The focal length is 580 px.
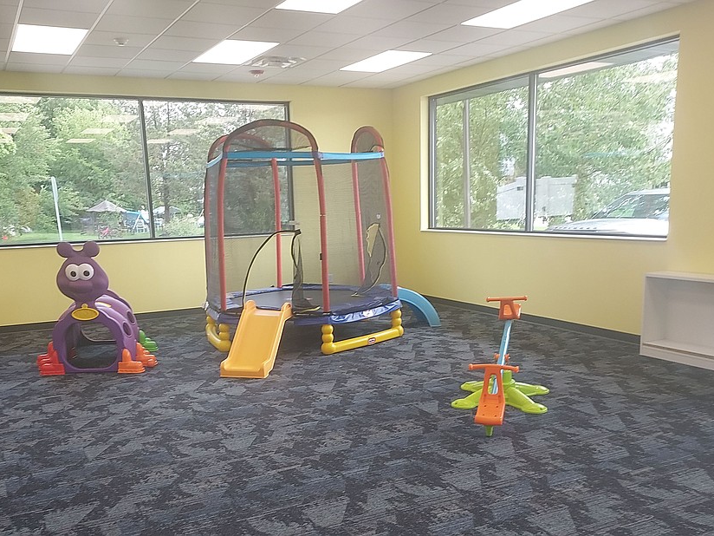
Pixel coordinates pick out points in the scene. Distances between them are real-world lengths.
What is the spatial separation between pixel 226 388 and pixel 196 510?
5.80ft

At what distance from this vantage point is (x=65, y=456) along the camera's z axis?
317 centimetres

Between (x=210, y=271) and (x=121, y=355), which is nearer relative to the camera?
(x=121, y=355)

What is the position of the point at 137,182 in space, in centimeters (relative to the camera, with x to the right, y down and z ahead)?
(-268, -104, 689)

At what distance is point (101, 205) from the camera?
6.74 meters

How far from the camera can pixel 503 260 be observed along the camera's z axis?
21.9 ft

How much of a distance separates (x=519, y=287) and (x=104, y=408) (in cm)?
446

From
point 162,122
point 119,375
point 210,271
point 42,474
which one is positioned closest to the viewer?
point 42,474

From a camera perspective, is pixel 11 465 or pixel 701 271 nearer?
pixel 11 465

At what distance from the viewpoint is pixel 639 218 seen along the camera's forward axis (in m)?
5.42

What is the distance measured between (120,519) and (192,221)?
5.12 metres

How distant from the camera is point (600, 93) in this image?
5.65m

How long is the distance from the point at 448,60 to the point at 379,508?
5220 mm

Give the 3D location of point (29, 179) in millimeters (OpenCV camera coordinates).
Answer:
(-3720, -1008, 6343)

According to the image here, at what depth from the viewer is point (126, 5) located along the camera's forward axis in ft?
13.6

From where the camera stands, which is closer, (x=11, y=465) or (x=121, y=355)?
(x=11, y=465)

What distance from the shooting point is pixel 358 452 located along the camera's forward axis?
125 inches

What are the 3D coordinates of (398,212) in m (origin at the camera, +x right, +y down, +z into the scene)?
(0.58, -0.79, 8.26)

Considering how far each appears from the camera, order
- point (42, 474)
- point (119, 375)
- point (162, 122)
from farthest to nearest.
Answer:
1. point (162, 122)
2. point (119, 375)
3. point (42, 474)

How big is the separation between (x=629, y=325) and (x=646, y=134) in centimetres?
171

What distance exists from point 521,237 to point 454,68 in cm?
218

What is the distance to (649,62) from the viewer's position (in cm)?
523

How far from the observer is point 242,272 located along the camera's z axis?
6.17 metres
